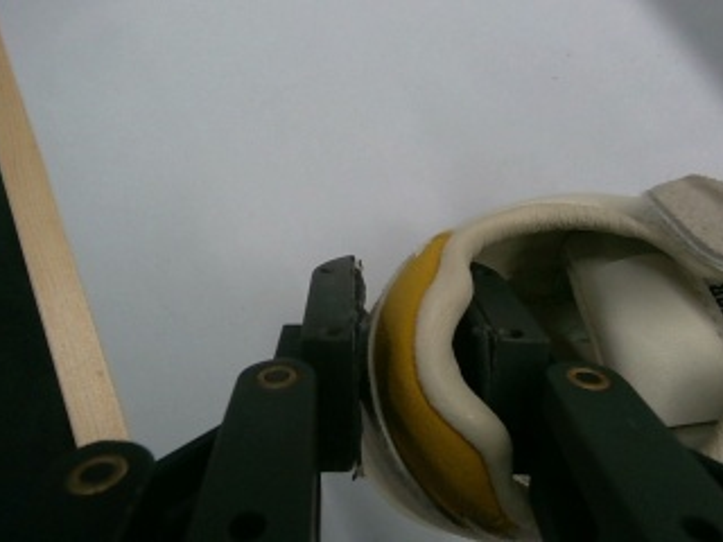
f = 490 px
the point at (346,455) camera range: 77 millimeters.
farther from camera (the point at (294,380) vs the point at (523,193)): The point at (523,193).
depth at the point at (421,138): 159 millimeters.
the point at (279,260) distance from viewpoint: 150 millimeters.
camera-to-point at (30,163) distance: 169 millimeters.
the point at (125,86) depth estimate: 172 millimeters.
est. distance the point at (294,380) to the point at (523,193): 108 millimeters.
